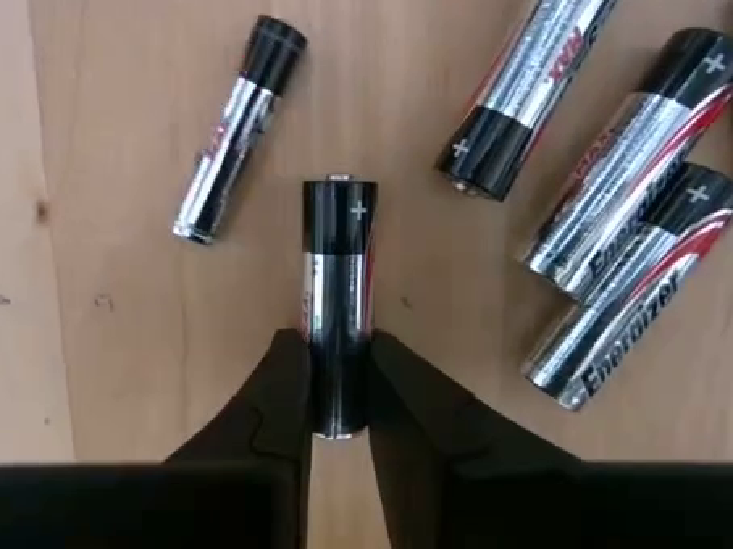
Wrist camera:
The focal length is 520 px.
**Using clock directions with 12 straight ahead, is the thin battery @ (x=578, y=356) nearer 9 o'clock or 3 o'clock for someone behind the camera facing the same way?
A: 9 o'clock
B: 3 o'clock**
B

**Rejecting the object shown higher in the frame, which of the thin battery @ (x=578, y=356) or the dark battery @ (x=338, y=196) would be chosen?
A: the thin battery
B: the dark battery**
A

**If the image were displayed upside down on a monitor, which of the thin battery @ (x=578, y=356) or the dark battery @ (x=338, y=196) would a viewer see further down the screen?
A: the thin battery
B: the dark battery**
B

**If I flick the thin battery @ (x=578, y=356) sideways toward whichever left-or-right border of the image is closest, does it go right or left?
A: left
B: right**
B

